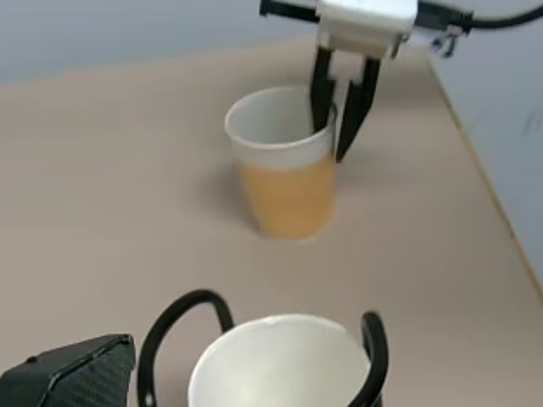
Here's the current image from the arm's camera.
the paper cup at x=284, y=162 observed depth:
424 millimetres
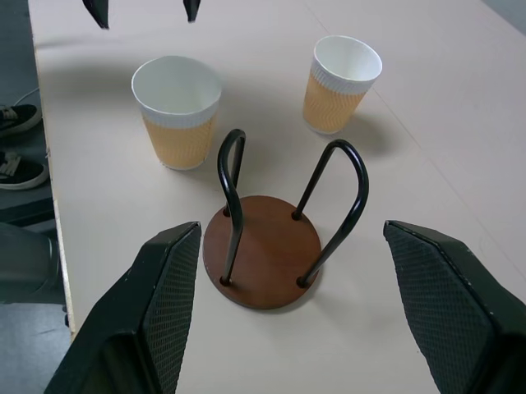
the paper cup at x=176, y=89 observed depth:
301 millimetres
